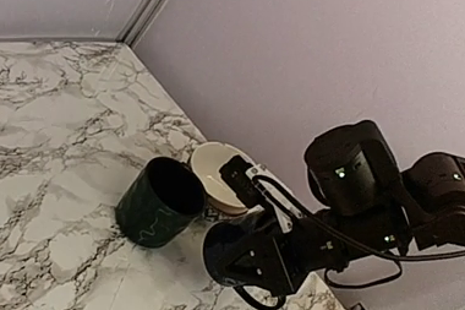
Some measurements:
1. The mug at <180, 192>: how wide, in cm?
~8.1 centimeters
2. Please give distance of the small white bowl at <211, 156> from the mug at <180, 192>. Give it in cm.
~10.2 centimeters
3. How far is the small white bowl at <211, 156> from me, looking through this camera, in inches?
~24.3 inches
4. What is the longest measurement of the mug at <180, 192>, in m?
~0.116 meters
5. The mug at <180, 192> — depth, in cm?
~53.8 centimeters
